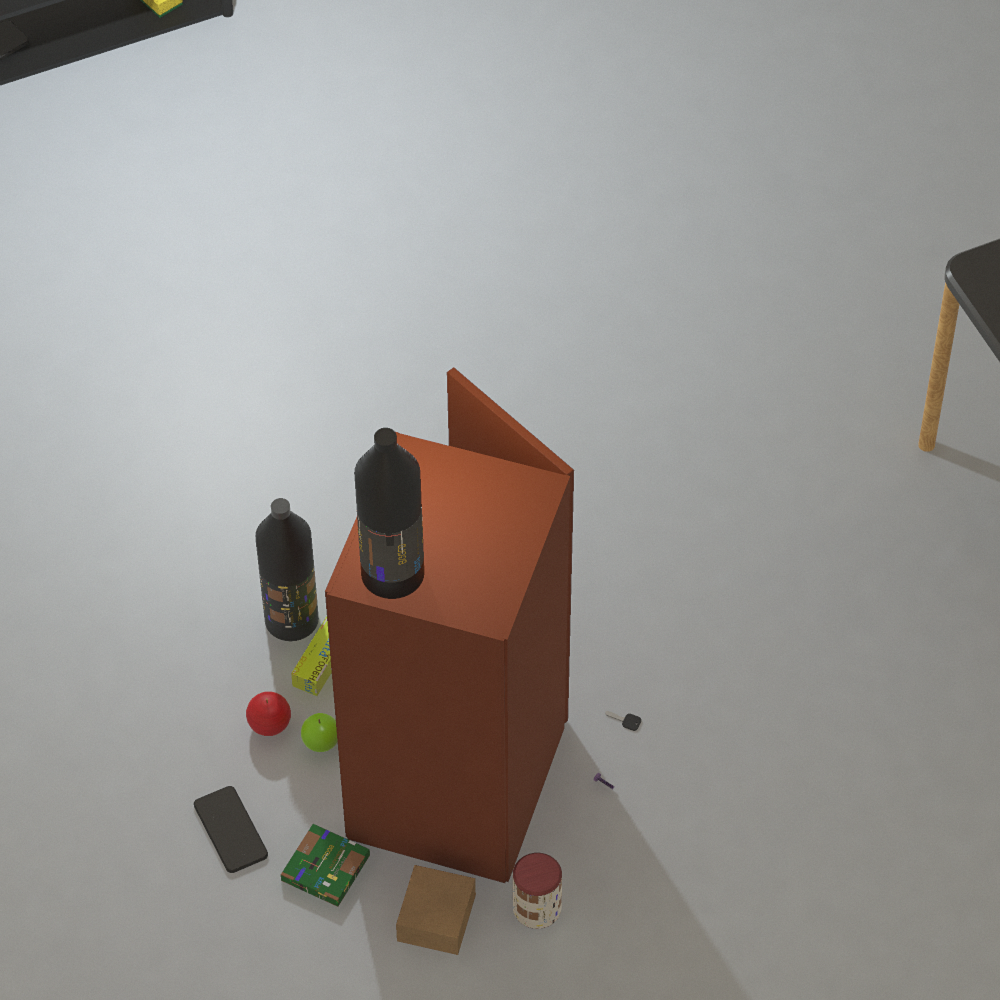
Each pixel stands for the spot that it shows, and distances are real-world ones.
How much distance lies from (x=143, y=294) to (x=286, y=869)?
1200 millimetres

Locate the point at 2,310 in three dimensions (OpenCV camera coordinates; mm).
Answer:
(-867, -330, 5593)

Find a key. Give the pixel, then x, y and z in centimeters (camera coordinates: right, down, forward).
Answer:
(627, 720), at (20.2, 34.9, 508.6)

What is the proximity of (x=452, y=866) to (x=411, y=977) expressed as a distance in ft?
0.644

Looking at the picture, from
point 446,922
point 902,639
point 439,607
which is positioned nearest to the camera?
point 439,607

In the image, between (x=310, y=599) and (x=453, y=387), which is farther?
(x=310, y=599)

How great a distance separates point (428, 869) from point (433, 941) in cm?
11.2

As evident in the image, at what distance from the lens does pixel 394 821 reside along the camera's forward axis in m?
4.872

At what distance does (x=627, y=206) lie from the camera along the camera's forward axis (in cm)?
573.0

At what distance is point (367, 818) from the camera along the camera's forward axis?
16.047 ft

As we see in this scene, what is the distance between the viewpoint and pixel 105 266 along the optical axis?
5.652 m

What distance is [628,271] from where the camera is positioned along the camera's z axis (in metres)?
5.640

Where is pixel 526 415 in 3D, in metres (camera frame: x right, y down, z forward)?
(0.045, -0.144, 5.452)

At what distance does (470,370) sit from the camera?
216.93 inches

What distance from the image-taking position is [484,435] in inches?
184.28

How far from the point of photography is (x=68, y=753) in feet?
16.594

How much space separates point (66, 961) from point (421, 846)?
0.563m

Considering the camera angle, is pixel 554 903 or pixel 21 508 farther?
pixel 21 508

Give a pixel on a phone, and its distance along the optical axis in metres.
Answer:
(230, 829), 4.966 metres
